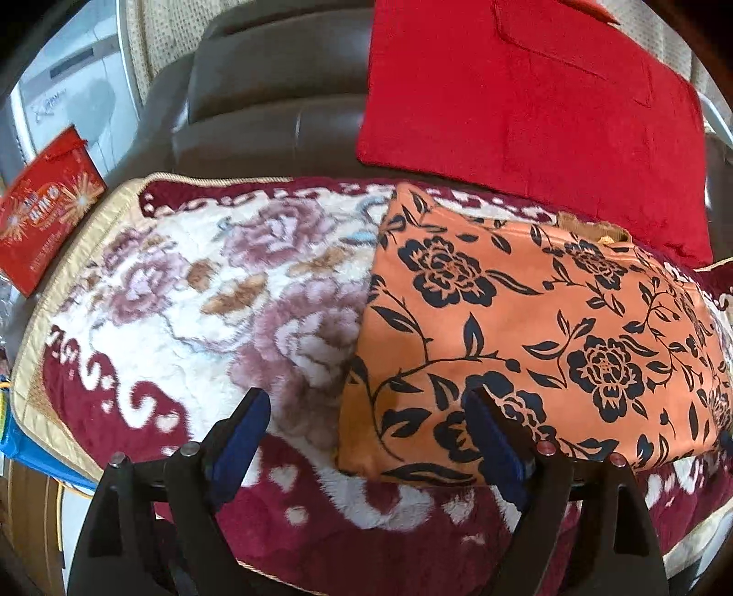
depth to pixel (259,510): 5.4 inches.
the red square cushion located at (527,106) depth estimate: 13.0 inches.
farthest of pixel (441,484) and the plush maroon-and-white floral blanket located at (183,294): The plush maroon-and-white floral blanket located at (183,294).
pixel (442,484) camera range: 5.2 inches.
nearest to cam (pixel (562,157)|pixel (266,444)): Pixel (266,444).
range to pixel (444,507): 5.4 inches.
